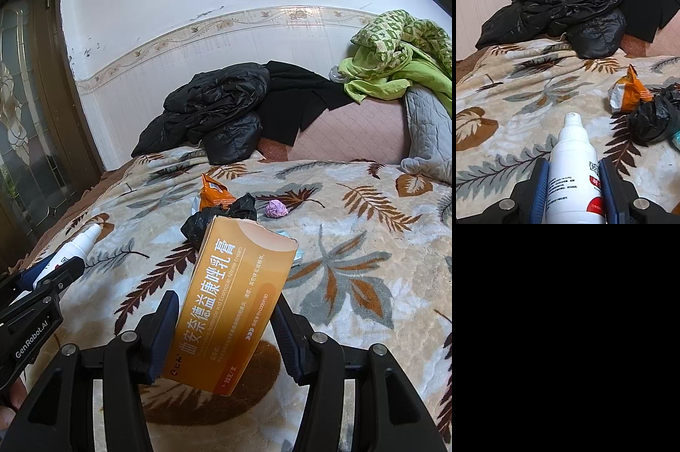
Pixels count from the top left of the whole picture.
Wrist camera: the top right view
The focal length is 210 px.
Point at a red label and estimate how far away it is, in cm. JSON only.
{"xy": [596, 206], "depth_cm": 8.7}
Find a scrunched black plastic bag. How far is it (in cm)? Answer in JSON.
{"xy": [656, 118], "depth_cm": 23.3}
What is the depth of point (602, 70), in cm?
48.1
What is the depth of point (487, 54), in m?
0.594
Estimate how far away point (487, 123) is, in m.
0.338
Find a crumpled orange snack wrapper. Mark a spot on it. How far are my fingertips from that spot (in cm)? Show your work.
Where the fingertips would meet: at (574, 164), depth ≈ 13.1 cm
Crumpled orange snack wrapper: at (627, 94), depth ≈ 30.5 cm
Ahead = object depth − fingertip depth = 30.5 − 13.1 = 17.4 cm
Right of the fingertips ≈ 7.9 cm
Down from the fingertips ≈ -5.8 cm
Distance = √(ahead² + right² + down²) = √(17.4² + 7.9² + (-5.8)²) = 20.0 cm
